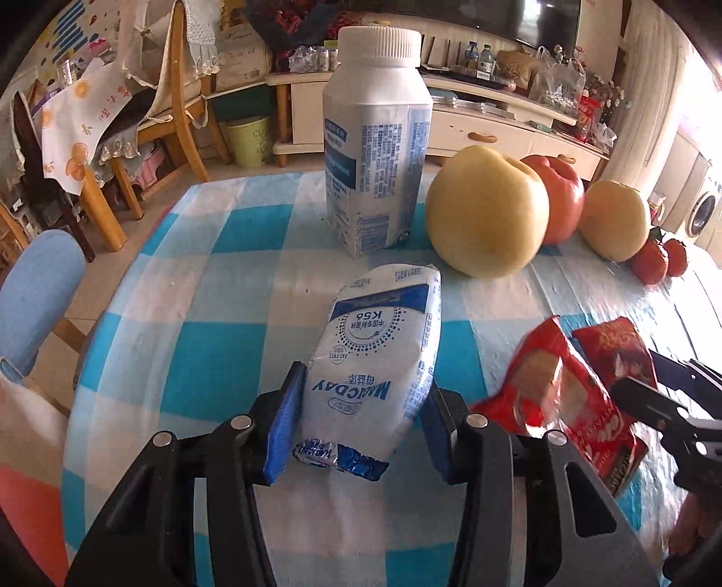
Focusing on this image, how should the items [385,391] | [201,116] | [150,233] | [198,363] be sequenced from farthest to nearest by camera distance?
[201,116] > [150,233] > [198,363] > [385,391]

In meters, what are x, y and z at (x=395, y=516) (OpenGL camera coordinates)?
(0.014, -0.090, -0.088)

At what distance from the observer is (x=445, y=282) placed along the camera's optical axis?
0.541ft

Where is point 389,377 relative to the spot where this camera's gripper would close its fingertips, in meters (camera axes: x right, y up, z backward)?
(0.009, 0.008, 0.039)

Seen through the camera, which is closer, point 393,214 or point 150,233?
point 393,214

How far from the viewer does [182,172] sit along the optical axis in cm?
119.9

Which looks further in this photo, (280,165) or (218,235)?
(280,165)

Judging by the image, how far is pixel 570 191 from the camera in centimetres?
14.8

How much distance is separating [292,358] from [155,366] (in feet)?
0.27

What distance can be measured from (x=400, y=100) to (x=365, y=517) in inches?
7.04

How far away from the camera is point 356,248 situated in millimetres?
169

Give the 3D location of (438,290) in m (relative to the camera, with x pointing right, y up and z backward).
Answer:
(0.032, 0.004, -0.113)

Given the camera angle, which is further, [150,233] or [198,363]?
[150,233]

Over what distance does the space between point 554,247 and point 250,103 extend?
1.27m

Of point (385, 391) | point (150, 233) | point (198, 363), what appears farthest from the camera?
point (150, 233)

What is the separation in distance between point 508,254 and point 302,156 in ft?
4.17

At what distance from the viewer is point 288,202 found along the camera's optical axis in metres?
0.21

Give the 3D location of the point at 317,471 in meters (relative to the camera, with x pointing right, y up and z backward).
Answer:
(-0.019, -0.073, -0.100)

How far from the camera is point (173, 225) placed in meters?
0.20

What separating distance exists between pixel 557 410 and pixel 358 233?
141 mm

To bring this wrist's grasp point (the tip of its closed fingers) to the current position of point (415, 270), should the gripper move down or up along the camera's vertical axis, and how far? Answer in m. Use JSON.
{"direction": "up", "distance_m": 0.047}

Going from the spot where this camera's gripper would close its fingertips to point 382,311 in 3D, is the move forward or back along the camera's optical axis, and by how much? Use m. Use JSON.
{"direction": "back", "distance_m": 0.019}

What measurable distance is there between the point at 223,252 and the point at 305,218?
6.6 cm

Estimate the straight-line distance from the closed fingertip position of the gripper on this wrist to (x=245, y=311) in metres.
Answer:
0.07

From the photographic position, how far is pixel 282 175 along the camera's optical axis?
242 millimetres

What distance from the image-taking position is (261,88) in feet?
2.82

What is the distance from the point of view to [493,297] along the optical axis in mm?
159
